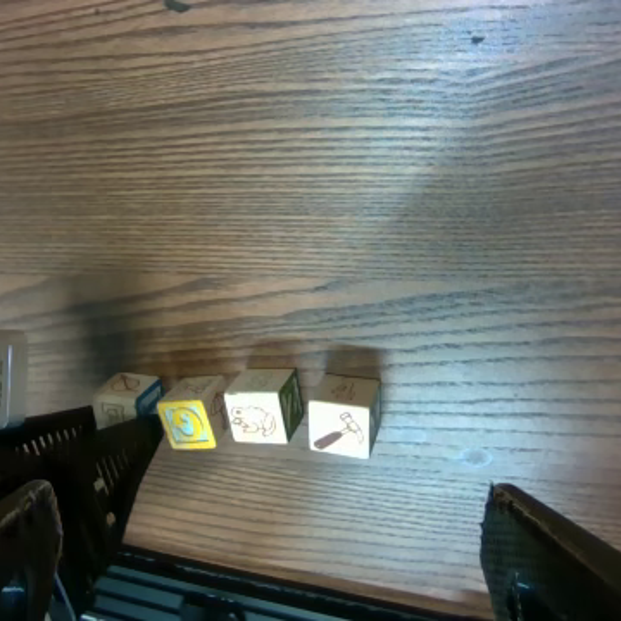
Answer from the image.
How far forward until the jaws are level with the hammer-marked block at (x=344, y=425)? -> 15.1 cm
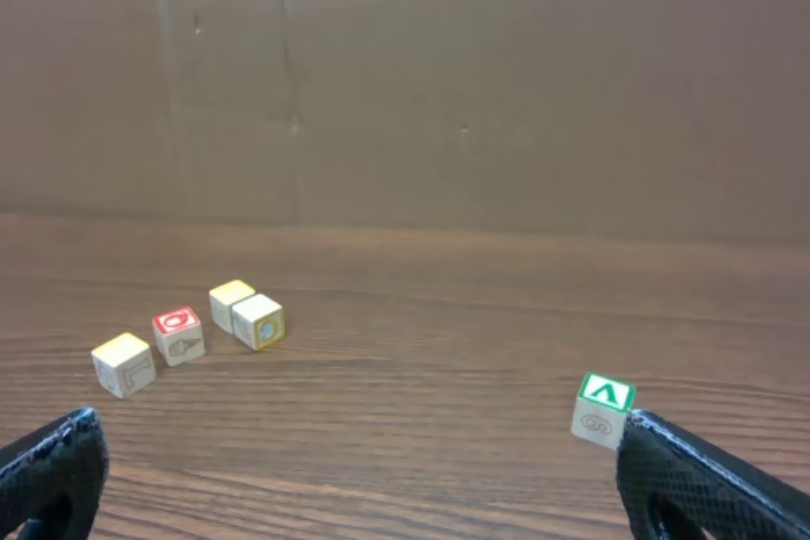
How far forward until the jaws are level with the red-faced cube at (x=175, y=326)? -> 26.9 cm
